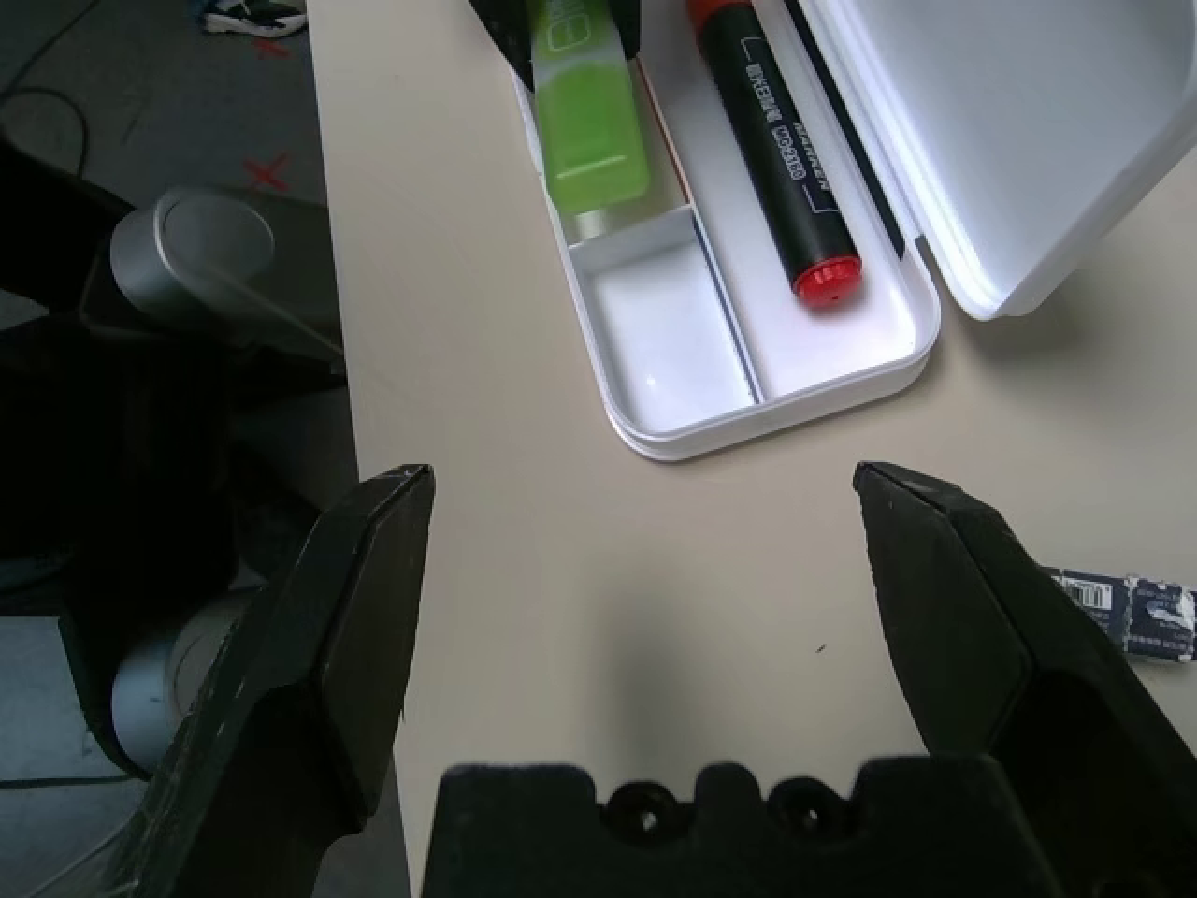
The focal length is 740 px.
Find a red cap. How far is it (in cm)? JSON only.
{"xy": [833, 279], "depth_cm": 18.2}
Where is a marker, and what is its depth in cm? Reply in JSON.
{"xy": [812, 238], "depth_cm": 18.5}
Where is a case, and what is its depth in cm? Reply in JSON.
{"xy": [986, 131], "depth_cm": 15.1}
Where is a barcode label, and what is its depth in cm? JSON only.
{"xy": [1104, 590], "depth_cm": 15.6}
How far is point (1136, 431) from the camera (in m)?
0.169
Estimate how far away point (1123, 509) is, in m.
0.165
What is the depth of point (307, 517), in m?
1.012
